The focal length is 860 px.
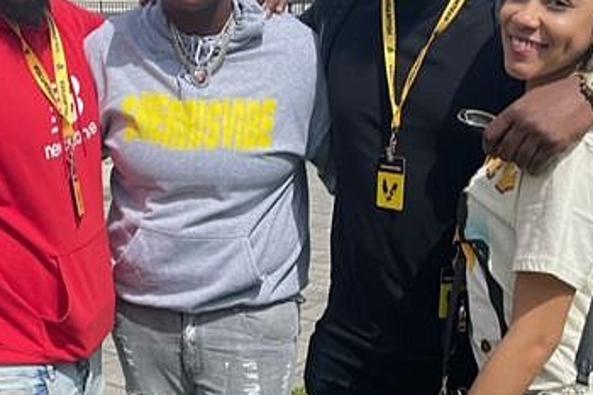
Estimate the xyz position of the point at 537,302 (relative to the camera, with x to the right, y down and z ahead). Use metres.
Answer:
(0.47, 0.21, 1.71)

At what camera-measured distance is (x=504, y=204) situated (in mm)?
1815

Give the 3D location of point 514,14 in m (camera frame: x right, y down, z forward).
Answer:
(0.45, -0.38, 1.81)

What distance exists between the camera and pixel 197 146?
2.23 meters

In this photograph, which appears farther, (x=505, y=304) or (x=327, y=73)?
(x=327, y=73)

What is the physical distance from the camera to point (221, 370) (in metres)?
2.31

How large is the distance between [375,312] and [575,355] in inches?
27.7

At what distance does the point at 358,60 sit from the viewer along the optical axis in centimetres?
238

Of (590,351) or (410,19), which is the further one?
(410,19)

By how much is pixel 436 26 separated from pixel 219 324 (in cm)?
97

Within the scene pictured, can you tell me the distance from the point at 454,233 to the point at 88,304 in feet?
3.15

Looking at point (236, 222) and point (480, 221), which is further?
point (236, 222)

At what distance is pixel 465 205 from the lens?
1.97 meters

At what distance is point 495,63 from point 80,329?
1.25m

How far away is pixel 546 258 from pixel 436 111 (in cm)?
69

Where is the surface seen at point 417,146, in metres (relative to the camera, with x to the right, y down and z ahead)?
(0.32, -0.13, 2.28)

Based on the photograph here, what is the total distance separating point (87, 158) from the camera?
220 centimetres

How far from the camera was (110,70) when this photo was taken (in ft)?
7.53

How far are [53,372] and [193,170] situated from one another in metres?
0.62

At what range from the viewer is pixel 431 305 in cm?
234

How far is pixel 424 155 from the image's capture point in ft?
7.45
